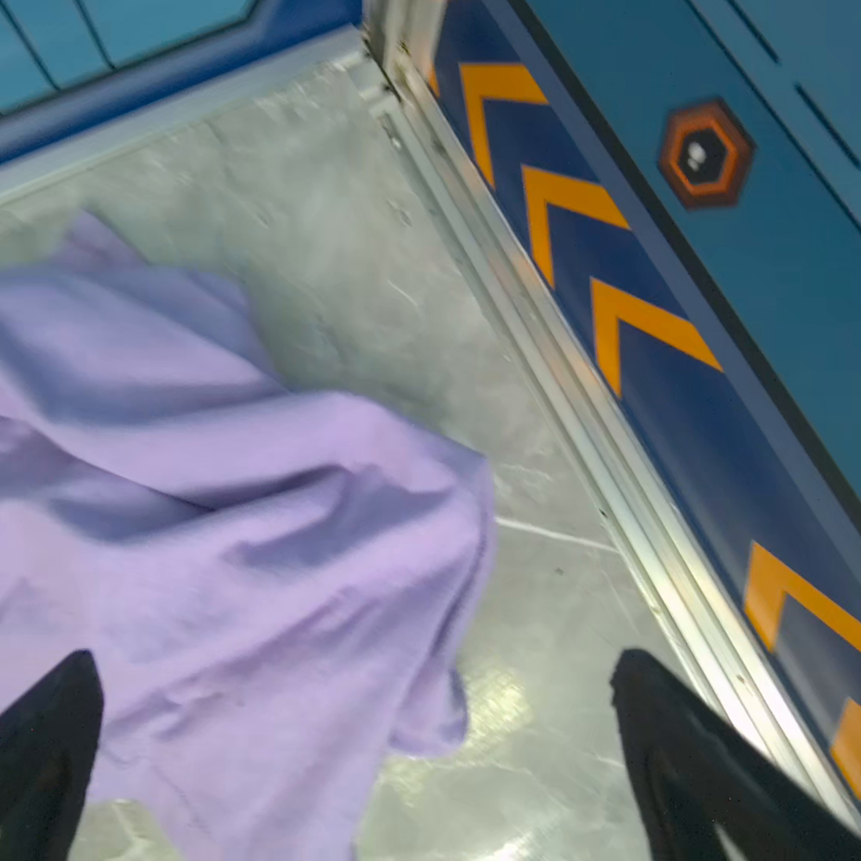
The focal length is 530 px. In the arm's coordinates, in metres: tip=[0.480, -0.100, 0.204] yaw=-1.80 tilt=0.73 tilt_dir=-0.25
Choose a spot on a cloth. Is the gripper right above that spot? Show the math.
Cloth: at (95, 486)
Going straight down, the gripper lands at: (343, 591)
Gap right in the image ≈ -0.100 m
Gap up in the image ≈ 0.039 m
Image right, in the arm's axes = (cos(yaw), sin(yaw)) = (cos(-1.80), sin(-1.80)) = (-0.227, -0.974)
Image up, in the arm's axes = (-sin(yaw), cos(yaw)) = (0.974, -0.227)
Move = gap right · image right + gap up · image up = -0.100 · (-0.227, -0.974) + 0.039 · (0.974, -0.227) = (0.061, 0.089) m
New position = tip + move = (0.480, -0.100) + (0.061, 0.089) = (0.541, -0.011) m
Length of the move = √(0.061² + 0.089²) = 0.108 m
Lined up (within 0.02 m)? 0.108 ≥ 0.02, so no
